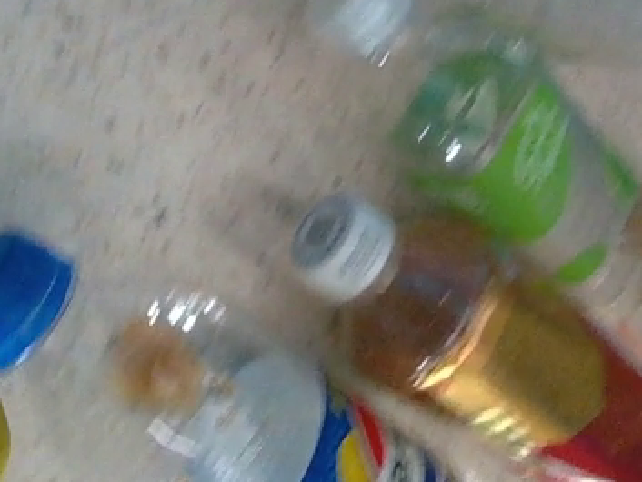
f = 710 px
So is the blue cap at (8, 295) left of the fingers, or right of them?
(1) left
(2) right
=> (1) left
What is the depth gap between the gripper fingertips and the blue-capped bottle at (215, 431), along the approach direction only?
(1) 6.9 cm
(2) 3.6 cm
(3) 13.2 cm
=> (1) 6.9 cm
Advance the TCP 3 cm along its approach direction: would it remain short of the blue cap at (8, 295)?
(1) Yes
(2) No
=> (1) Yes
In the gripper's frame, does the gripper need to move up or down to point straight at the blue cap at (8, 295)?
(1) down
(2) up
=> (1) down
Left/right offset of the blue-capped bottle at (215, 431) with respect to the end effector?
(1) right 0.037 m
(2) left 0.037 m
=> (2) left 0.037 m
